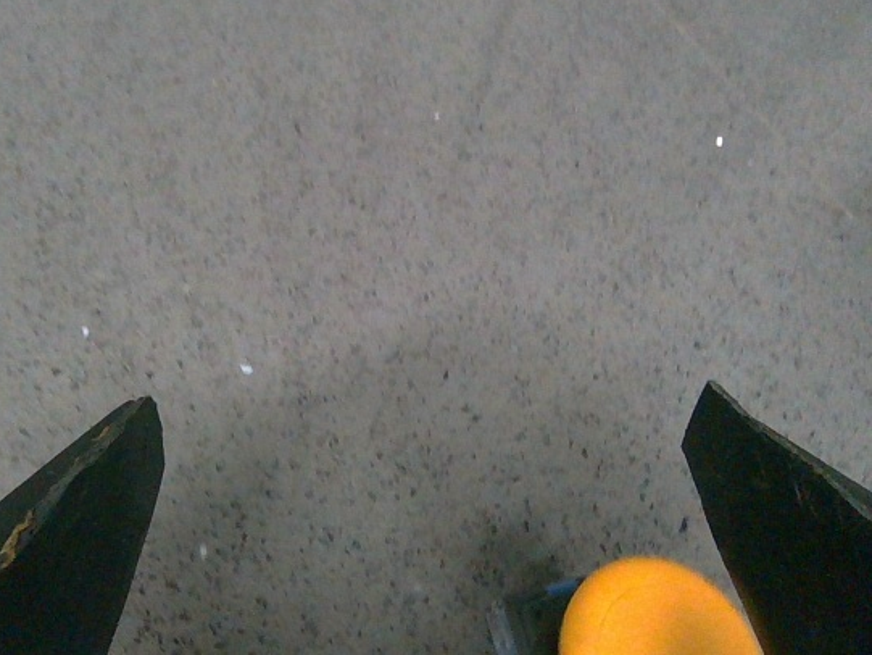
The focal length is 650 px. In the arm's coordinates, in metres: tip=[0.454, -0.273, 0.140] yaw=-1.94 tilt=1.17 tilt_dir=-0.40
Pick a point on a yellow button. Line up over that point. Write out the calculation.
Yellow button: pixel (676, 618)
Spot straight below the gripper: (351, 569)
Gap right in the picture ≈ 0.055 m
Gap up in the picture ≈ -0.023 m
Picture right, in the arm's axes = (cos(yaw), sin(yaw)) = (cos(-1.94), sin(-1.94)) = (-0.361, -0.933)
Picture up, in the arm's axes = (-sin(yaw), cos(yaw)) = (0.933, -0.361)
Move = gap right · picture right + gap up · picture up = 0.055 · (-0.361, -0.933) + (-0.023) · (0.933, -0.361) = (-0.041, -0.043) m
Goal = tip + move = (0.454, -0.273) + (-0.041, -0.043) = (0.413, -0.316) m
Length of the move = √((-0.041)² + (-0.043)²) = 0.059 m
Lined up before moving (within 0.02 m)? 0.059 ≥ 0.02, so no
